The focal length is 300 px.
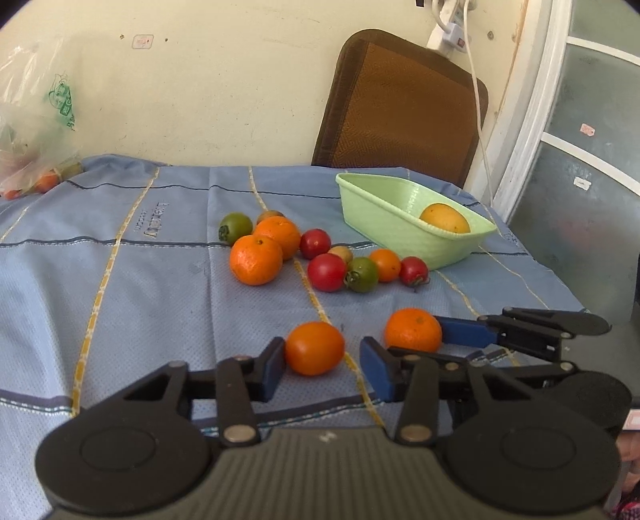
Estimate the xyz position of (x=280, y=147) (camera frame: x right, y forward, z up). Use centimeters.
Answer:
(-8.1, 47.2, 21.9)

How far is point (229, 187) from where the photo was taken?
15.39 inches

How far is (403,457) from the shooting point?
51 millimetres

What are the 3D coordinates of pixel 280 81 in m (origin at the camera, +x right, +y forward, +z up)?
(-0.076, 0.400, 0.310)

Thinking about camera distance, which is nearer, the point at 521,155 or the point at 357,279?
the point at 357,279

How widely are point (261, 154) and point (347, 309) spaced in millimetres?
364

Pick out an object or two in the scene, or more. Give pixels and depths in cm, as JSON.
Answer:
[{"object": "blue cloth", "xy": [160, 288], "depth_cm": 18.4}, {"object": "smooth orange", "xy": [314, 348], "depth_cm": 14.3}]

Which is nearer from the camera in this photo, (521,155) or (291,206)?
(291,206)

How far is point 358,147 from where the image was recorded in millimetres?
500

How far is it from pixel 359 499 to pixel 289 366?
0.399ft

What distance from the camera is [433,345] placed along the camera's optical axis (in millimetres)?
176

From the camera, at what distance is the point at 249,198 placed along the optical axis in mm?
362

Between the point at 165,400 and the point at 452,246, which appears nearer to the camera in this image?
the point at 165,400

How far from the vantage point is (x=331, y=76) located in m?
0.418

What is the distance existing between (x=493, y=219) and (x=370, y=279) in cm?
45.6

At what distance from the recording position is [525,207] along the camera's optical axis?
0.564m

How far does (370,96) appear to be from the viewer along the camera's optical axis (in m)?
0.442

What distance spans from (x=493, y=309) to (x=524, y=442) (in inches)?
10.02
